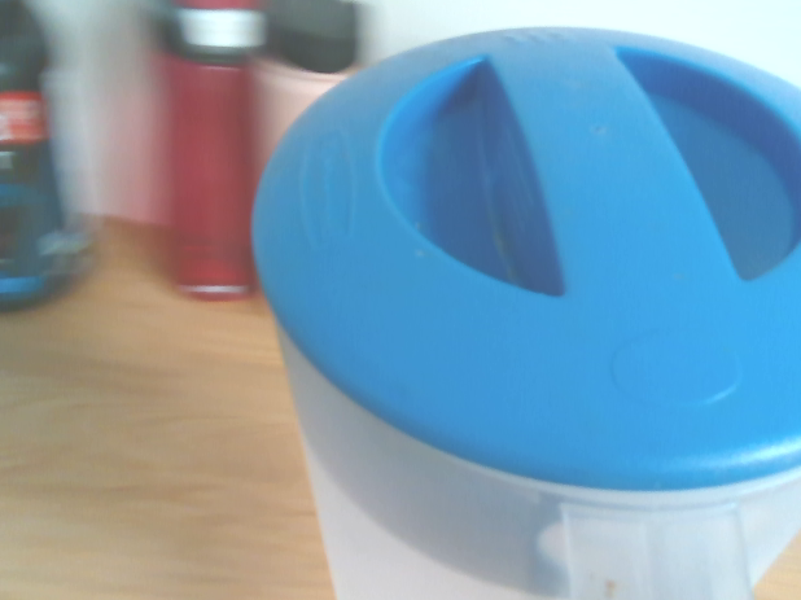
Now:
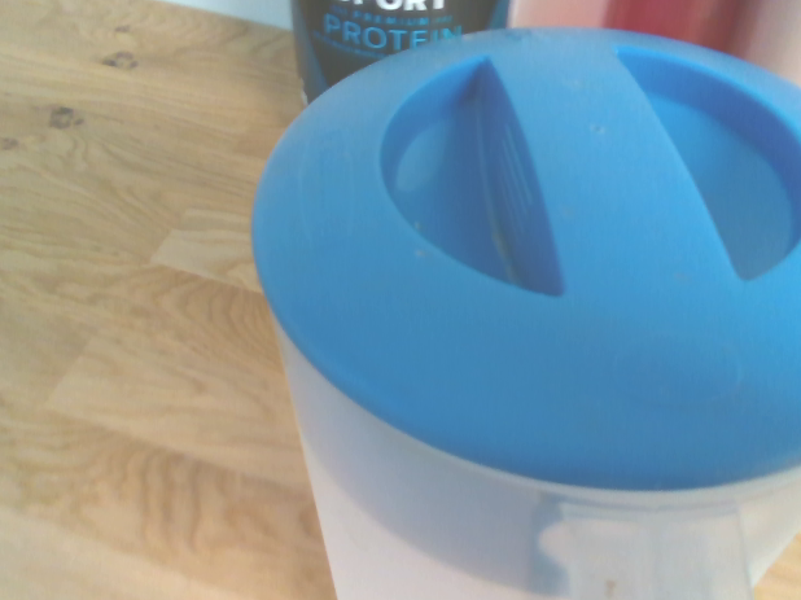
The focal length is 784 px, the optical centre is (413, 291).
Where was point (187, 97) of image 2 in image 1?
out of view
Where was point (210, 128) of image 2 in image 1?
out of view
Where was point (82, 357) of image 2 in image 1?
out of view
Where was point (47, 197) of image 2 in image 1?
out of view
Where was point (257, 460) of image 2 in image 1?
out of view
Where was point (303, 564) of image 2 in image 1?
out of view
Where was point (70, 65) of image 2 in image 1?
out of view
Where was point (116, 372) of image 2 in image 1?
out of view
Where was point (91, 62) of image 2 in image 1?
out of view
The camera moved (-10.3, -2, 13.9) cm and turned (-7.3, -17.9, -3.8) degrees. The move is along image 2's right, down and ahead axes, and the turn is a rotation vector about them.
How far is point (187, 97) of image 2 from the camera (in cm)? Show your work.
In image 1: out of view, so can't triangulate
Depth: about 52.3 cm
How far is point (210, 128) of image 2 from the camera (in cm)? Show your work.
In image 1: out of view, so can't triangulate
Depth: about 50.6 cm
